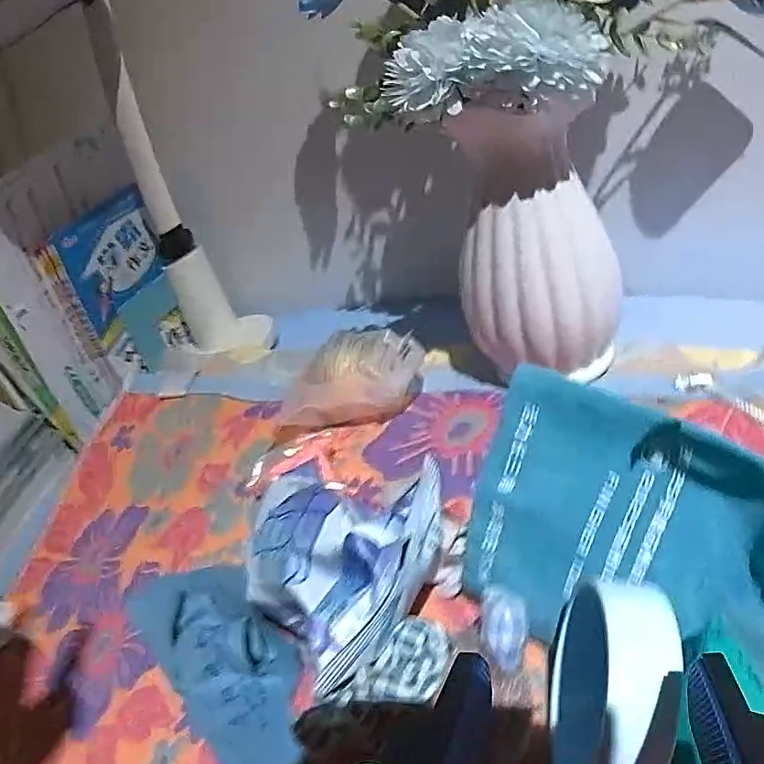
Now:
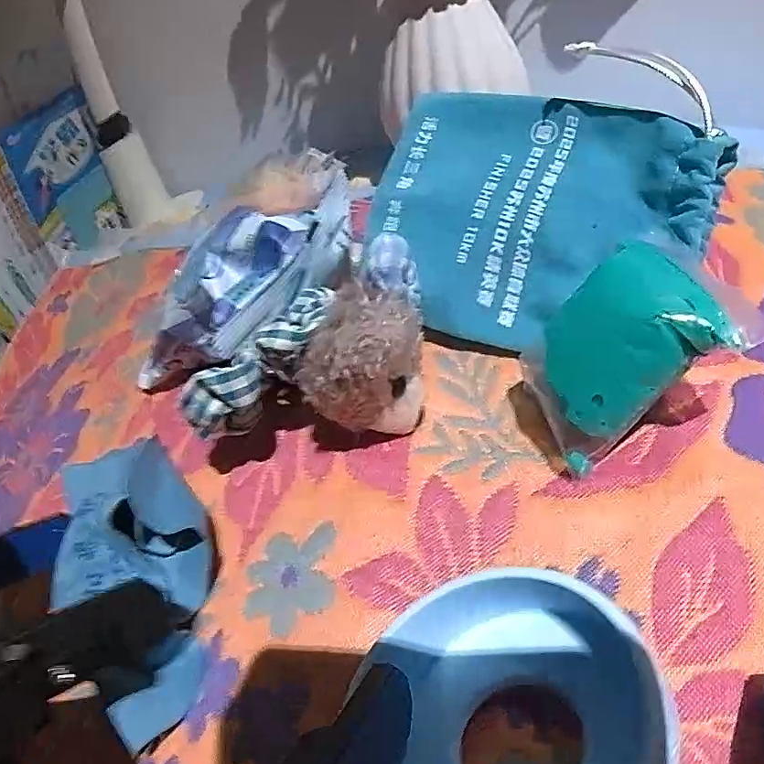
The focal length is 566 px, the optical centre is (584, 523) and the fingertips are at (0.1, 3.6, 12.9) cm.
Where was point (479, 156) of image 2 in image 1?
[584, 470]
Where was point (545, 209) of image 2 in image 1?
[653, 558]
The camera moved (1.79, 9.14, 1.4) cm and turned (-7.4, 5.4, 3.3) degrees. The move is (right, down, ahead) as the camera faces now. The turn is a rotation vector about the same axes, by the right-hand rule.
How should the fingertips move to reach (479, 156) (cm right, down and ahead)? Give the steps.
Match in image 1: (584, 470)
Lens distortion: too large to triangulate
Estimated depth ≈ 16.8 cm
Right of the camera ≈ -3.7 cm
Down from the camera ≈ -13.1 cm
Offset = (right, down, depth) - fingertips = (-3.7, -13.1, 16.8) - (0.1, 3.6, 12.9) = (-3.8, -16.7, 3.9) cm
Between the fingers? no
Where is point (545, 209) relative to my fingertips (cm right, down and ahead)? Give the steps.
Match in image 1: (653, 558)
Lens distortion: too large to triangulate
Estimated depth ≈ 16.6 cm
Right of the camera ≈ -1.3 cm
Down from the camera ≈ -10.4 cm
Offset = (right, down, depth) - fingertips = (-1.3, -10.4, 16.6) - (0.1, 3.6, 12.9) = (-1.4, -14.0, 3.7) cm
Between the fingers? no
